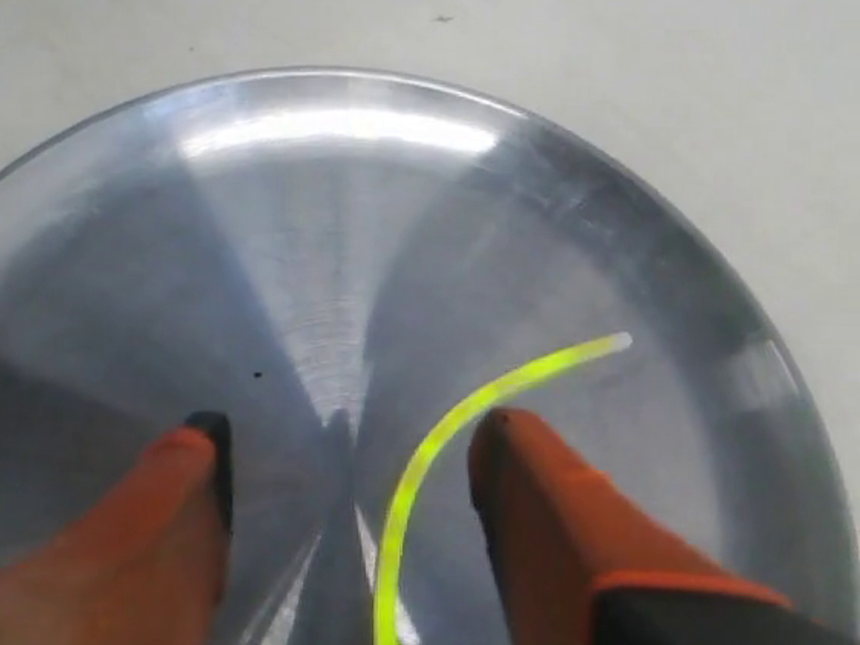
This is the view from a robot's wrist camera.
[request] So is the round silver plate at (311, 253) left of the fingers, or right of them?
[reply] Left, as far as I can tell.
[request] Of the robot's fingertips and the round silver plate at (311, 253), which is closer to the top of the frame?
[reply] The round silver plate at (311, 253) is closer to the top edge than the robot's fingertips.
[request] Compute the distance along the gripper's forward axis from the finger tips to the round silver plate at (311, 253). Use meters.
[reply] Roughly 0.116 m.
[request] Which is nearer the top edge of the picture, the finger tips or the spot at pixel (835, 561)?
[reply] The finger tips are nearer the top of the picture than the spot at pixel (835, 561).
